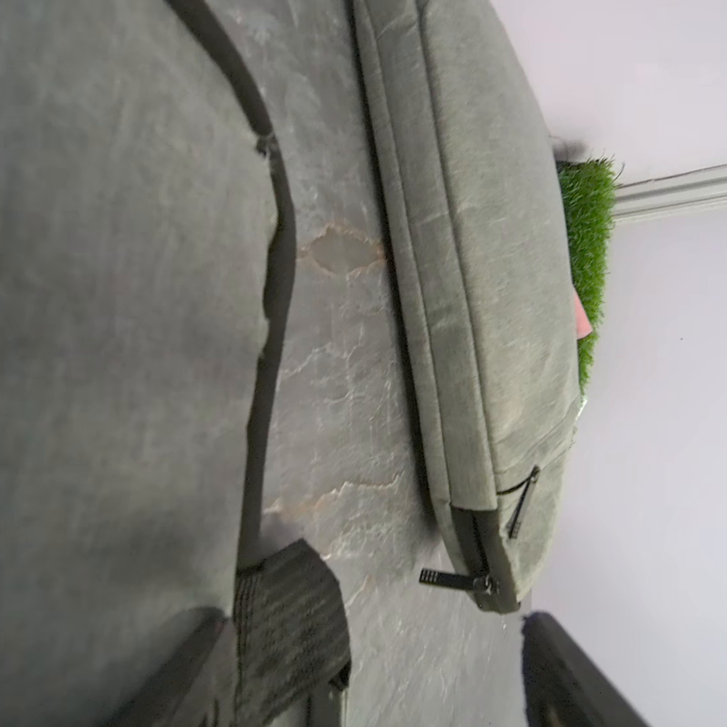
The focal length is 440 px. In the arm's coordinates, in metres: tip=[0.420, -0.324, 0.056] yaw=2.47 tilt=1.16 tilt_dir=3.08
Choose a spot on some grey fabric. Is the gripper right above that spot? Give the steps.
Grey fabric: pixel (456, 119)
Where the gripper would land: (257, 611)
Error right in the image: about 0.076 m
Error up in the image: about 0.156 m
Image right, in the arm's axes = (cos(yaw), sin(yaw)) = (cos(2.47), sin(2.47)) = (-0.783, 0.622)
Image up, in the arm's axes = (-sin(yaw), cos(yaw)) = (-0.622, -0.783)
Move = error right * image right + error up * image up = 0.076 * (-0.783, 0.622) + 0.156 * (-0.622, -0.783) = (-0.157, -0.075) m
Goal = tip + move = (0.420, -0.324) + (-0.157, -0.075) = (0.263, -0.399) m
Distance to move = sqrt((-0.157)^2 + (-0.075)^2) = 0.174 m
Lined up (within 0.02 m)? 0.174 >= 0.02, so no
